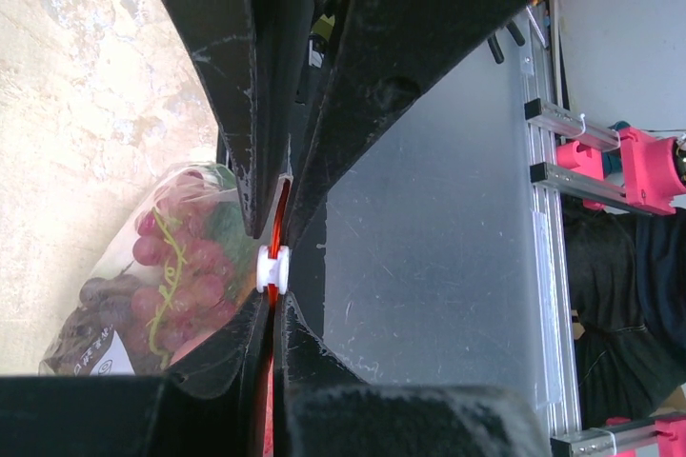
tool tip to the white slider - 2.1 cm
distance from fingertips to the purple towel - no purple towel in this image
